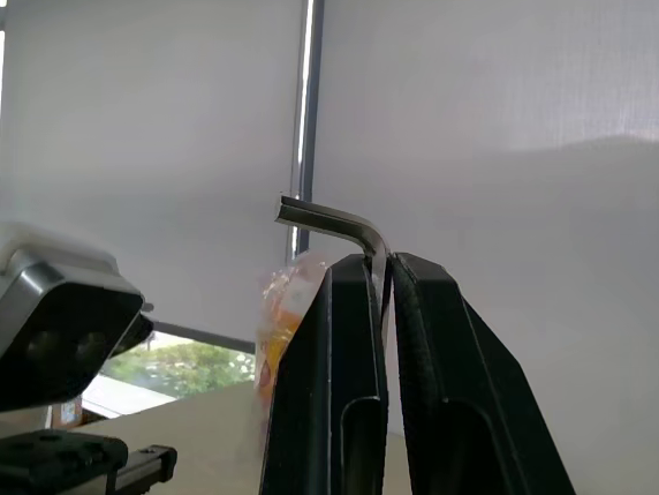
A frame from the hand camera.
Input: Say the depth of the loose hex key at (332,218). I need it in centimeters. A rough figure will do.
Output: ~10 cm.
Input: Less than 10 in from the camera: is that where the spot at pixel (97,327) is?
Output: Yes.
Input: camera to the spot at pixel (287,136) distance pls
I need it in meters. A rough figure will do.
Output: ~0.83 m.
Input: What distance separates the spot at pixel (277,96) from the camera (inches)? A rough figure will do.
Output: ~33 in.
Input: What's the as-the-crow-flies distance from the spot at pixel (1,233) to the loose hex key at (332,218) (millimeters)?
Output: ~87 mm.
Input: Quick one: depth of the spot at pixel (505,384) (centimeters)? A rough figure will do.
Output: ~6 cm.
